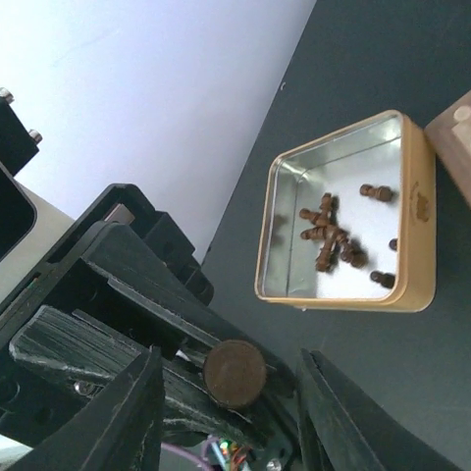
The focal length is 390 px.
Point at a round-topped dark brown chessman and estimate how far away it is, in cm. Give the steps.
Position in the image: (235, 368)
Opposite edges: (235, 340), (235, 408)
Size in pixels = 408 − 340 = 68 px
Real size ≈ 1.6 cm
Distance = focal length × real size / size in pixels = 390 × 1.6 / 68 = 9.2 cm
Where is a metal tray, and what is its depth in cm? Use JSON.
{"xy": [352, 157], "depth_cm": 45.0}
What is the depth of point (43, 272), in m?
0.147
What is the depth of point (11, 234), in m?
0.122
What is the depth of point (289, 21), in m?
0.668
